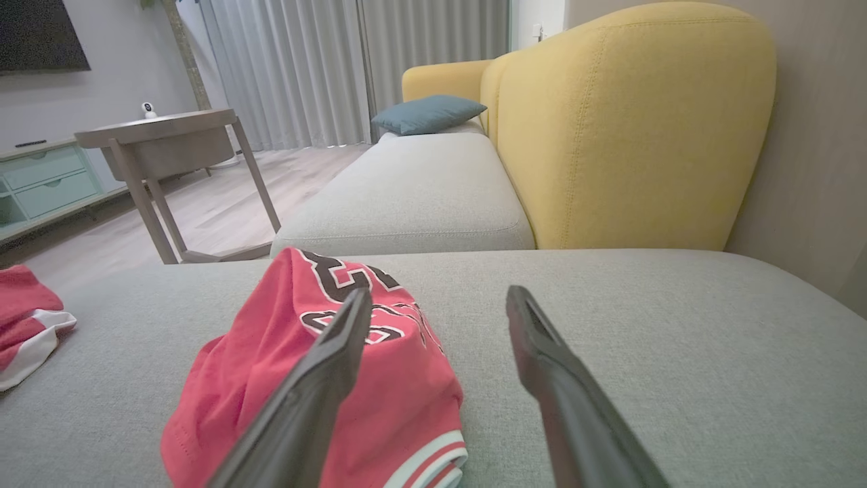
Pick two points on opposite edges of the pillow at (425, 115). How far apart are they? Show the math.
Physical span ≈ 51.1 cm
Edges: (382, 126), (478, 103)
Span in the image = √((478 − 382)² + (126 − 103)²) = 99 px
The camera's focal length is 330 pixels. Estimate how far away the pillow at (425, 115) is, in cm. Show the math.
Distance = focal length × physical span ÷ span in the image = 330 × 51.1 ÷ 99 = 170.3 cm
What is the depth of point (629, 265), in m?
0.419
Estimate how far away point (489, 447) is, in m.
0.224
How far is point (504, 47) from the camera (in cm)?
319.5
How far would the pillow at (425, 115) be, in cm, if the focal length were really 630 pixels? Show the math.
Distance = focal length × physical span ÷ span in the image = 630 × 51.1 ÷ 99 = 325.2 cm
